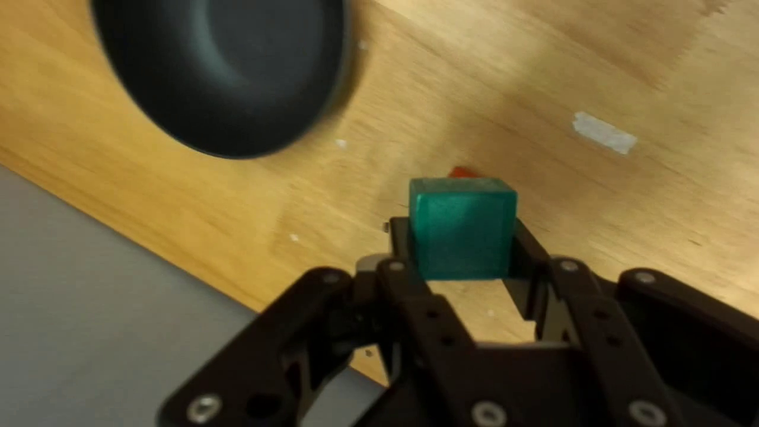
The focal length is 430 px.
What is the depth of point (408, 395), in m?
0.08
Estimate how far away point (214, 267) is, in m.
0.41
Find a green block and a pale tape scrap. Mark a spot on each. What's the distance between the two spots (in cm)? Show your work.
Green block: at (464, 233), depth ≈ 14.9 cm
Pale tape scrap: at (605, 133), depth ≈ 28.3 cm
Gap across the image ≈ 13.1 cm
Depth gap = 28.3 − 14.9 = 13.4 cm
Straight-line distance = √(gap across the image² + depth gap²) = √(13.1² + 13.4²) = 18.7 cm
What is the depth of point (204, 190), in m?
0.38
